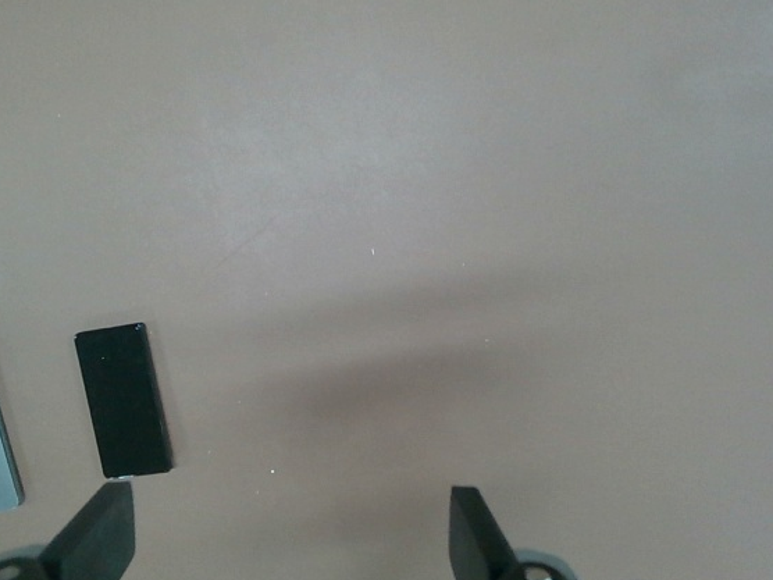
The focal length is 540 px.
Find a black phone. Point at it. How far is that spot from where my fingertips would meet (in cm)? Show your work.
Where the fingertips would meet: at (297, 498), depth ≈ 16.4 cm
Black phone: at (114, 355), depth ≈ 54.4 cm
Forward = object depth − fingertip depth = 54.4 − 16.4 = 38.0 cm
Right of the fingertips ≈ -21.1 cm
Down from the fingertips ≈ -0.6 cm
Distance = √(forward² + right² + down²) = √(38.0² + (-21.1)² + (-0.6)²) = 43.5 cm
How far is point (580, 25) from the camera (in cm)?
49.4
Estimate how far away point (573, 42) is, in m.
0.496
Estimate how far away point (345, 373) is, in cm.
54.6
